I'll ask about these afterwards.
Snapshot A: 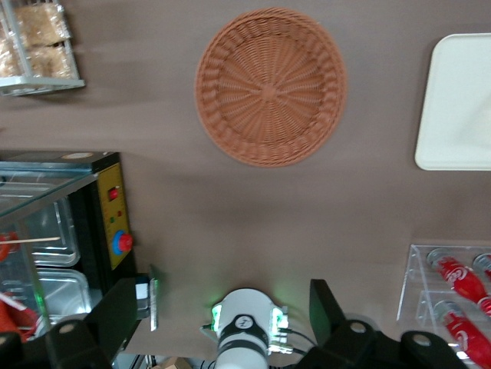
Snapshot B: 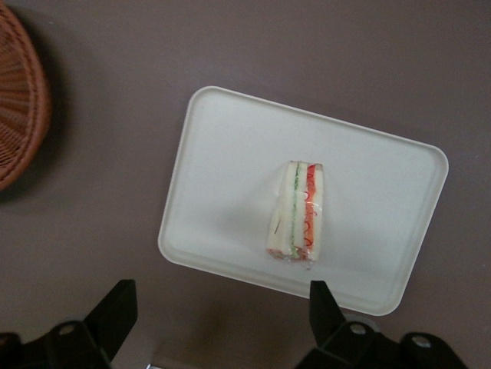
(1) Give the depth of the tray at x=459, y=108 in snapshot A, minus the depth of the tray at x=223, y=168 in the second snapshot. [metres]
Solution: 0.176
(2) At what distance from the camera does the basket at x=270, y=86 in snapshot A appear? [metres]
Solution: 0.616
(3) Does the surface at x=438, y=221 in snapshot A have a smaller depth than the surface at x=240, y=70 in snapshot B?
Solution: nope
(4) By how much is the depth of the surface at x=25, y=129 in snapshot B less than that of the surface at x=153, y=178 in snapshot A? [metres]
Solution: 0.292
